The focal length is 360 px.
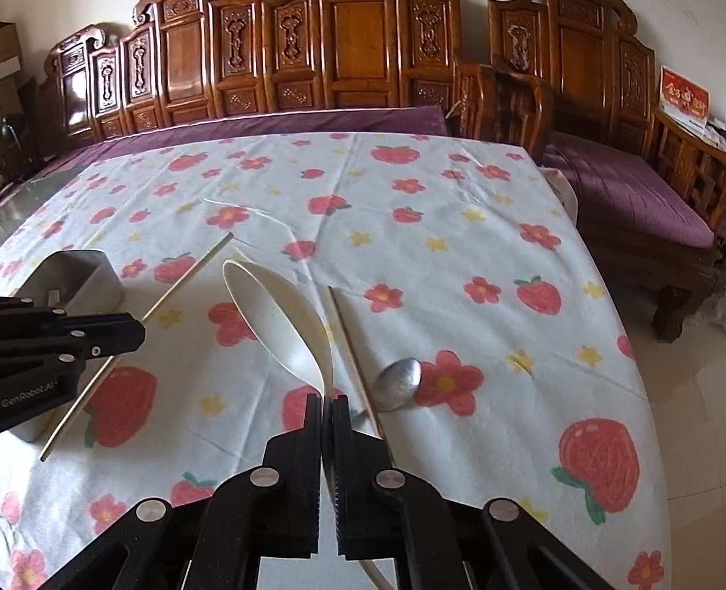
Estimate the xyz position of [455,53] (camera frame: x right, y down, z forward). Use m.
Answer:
(0.337, -0.828, 1.014)

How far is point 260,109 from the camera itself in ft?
3.945

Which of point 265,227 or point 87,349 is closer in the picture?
point 87,349

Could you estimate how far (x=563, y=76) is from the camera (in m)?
0.970

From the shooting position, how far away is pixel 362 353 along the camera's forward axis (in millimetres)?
278

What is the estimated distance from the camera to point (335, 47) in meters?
1.059

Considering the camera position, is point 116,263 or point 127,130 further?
point 127,130

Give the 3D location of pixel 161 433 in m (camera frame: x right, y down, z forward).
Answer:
(-0.146, 0.101, 0.222)

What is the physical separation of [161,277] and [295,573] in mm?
319

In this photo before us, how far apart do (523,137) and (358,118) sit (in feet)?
1.696

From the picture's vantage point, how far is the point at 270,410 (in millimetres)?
242

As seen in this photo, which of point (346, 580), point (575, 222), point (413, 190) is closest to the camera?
point (346, 580)

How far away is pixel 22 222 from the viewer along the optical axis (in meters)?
0.522

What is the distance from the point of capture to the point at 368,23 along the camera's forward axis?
999 millimetres

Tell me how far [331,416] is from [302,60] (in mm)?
1335

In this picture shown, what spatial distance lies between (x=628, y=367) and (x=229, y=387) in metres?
0.344

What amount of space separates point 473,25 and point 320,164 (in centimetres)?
98.3

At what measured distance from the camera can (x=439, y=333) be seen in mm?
292

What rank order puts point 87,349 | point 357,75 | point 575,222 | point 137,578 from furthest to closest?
point 357,75
point 575,222
point 87,349
point 137,578

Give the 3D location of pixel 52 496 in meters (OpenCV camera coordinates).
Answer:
(-0.237, 0.154, 0.169)

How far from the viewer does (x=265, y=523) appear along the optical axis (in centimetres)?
6.5

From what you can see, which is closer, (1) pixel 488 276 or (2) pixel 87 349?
(2) pixel 87 349

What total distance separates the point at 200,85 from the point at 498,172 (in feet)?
4.061
